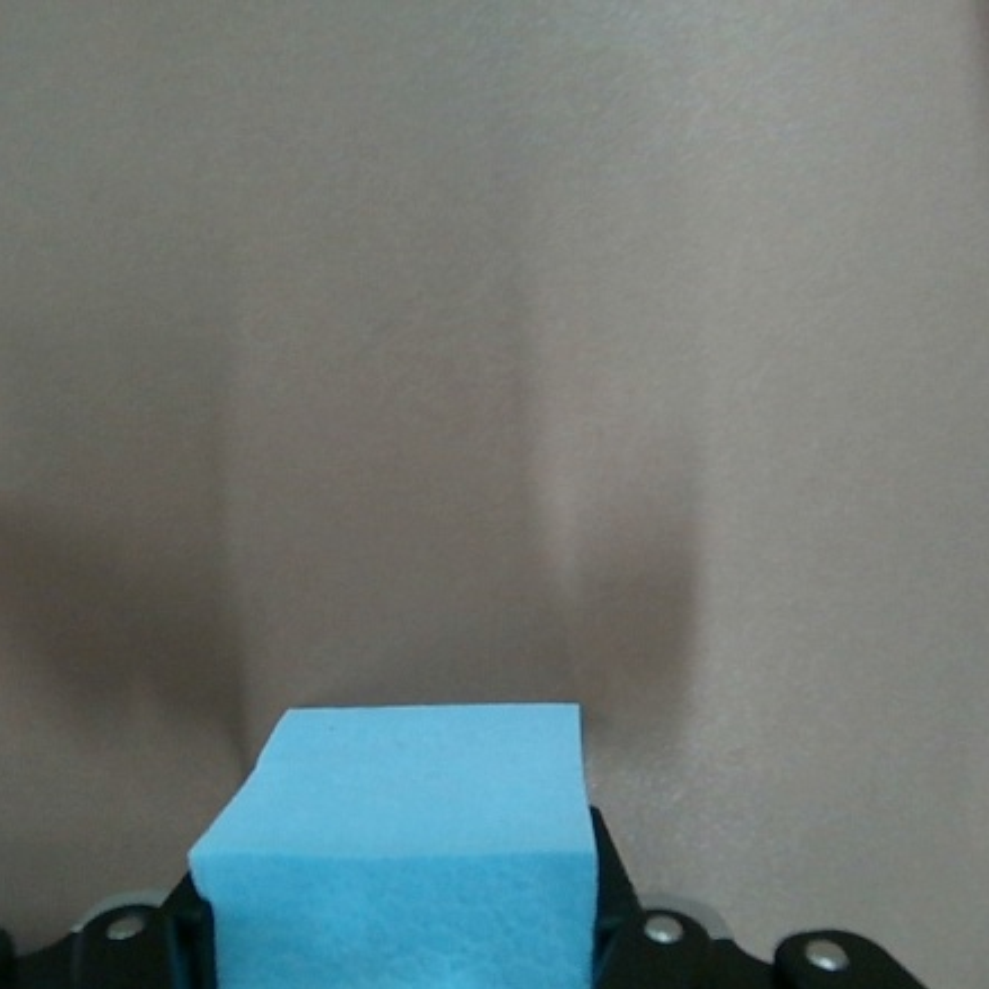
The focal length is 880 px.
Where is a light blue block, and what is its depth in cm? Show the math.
Location: (393, 877)
Endpoints: (203, 893), (593, 893)
Size in the image = 593 - 203 = 390 px
True size: about 5.5 cm
Depth = focal length * true size / size in the image = 880 * 5.5 / 390 = 12.4 cm
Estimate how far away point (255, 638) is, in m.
0.17
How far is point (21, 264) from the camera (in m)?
0.17
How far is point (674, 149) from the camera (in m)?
0.16
